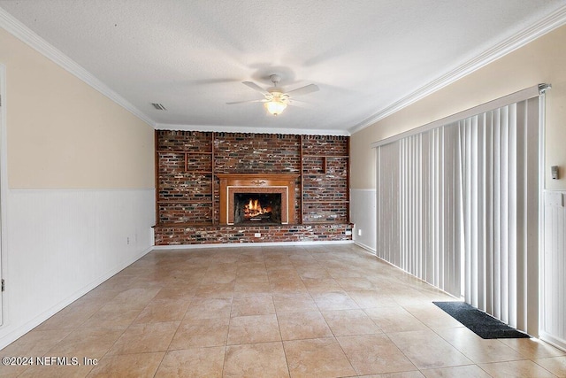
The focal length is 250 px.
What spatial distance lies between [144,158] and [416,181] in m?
4.62

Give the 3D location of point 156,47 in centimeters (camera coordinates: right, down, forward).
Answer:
(-119, -132, 230)

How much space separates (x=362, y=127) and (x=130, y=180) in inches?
173

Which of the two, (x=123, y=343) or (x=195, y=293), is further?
(x=195, y=293)

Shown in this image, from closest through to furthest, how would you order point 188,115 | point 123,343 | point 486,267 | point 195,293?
point 123,343 → point 486,267 → point 195,293 → point 188,115

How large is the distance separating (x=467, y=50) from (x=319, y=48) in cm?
140

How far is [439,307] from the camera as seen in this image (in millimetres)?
2568

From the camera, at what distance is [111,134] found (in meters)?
3.50

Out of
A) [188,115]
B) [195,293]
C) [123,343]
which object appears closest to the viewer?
[123,343]

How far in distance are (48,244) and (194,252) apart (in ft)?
8.33

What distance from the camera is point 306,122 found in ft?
16.3

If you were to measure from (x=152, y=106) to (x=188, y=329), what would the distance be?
3.42m

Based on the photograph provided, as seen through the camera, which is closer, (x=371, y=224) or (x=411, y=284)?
(x=411, y=284)

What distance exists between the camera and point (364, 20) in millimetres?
1939

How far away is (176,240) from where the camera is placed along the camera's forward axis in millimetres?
5051

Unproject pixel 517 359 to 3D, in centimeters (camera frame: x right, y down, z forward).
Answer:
(169, 123, 177)

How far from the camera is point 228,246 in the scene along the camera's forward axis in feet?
16.9

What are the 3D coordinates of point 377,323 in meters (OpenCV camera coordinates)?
(0.87, 1.24, 2.27)

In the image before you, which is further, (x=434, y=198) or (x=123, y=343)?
(x=434, y=198)

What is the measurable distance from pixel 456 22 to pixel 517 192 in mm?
1494

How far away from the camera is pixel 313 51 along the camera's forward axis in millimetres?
2377

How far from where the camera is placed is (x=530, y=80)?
6.64ft

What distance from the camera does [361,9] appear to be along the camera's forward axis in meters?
1.81
